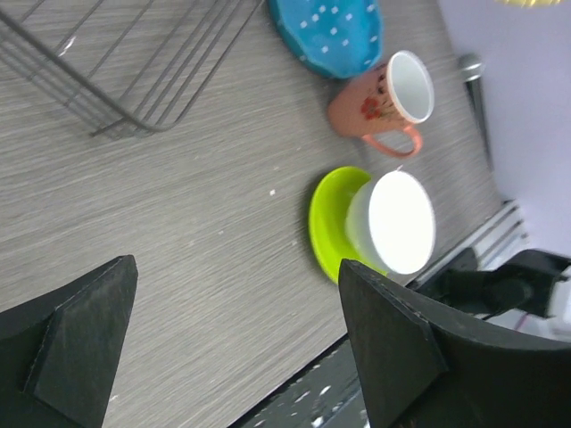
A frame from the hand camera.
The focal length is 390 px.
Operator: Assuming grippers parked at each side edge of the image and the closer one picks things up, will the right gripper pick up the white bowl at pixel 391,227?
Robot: yes
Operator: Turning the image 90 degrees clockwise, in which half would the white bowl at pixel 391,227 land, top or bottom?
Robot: bottom
